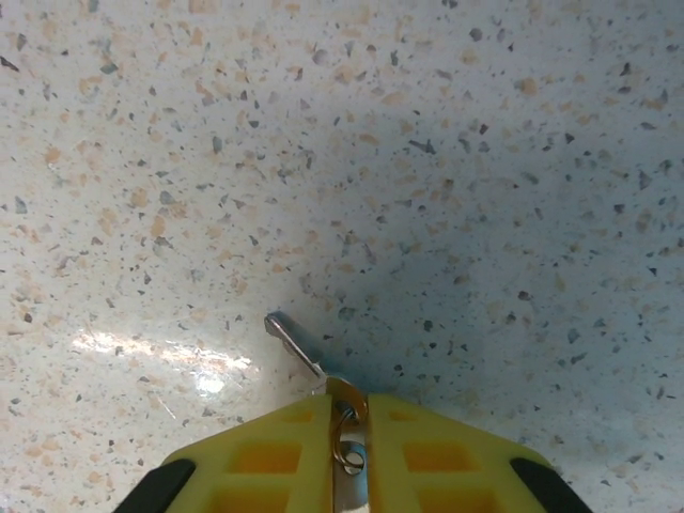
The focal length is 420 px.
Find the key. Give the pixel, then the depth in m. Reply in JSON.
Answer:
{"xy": [298, 344], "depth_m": 0.092}

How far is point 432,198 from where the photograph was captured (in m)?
0.085

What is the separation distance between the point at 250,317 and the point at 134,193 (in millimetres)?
36

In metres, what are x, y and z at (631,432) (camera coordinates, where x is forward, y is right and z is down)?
(0.093, 0.065, 0.039)

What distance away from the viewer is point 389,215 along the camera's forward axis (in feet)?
0.284

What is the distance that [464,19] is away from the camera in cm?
7.8

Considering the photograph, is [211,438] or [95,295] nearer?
[211,438]

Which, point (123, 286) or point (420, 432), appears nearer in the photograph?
point (420, 432)

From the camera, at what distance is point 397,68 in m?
0.081

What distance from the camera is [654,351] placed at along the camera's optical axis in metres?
0.089

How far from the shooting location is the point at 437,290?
0.089 metres

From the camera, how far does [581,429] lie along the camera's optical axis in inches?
3.69

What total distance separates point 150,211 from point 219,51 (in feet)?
0.117

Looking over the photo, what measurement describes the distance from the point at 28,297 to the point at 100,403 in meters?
0.029

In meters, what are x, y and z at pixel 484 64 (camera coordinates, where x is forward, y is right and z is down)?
(0.080, 0.027, -0.038)

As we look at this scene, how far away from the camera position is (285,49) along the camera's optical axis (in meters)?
0.081
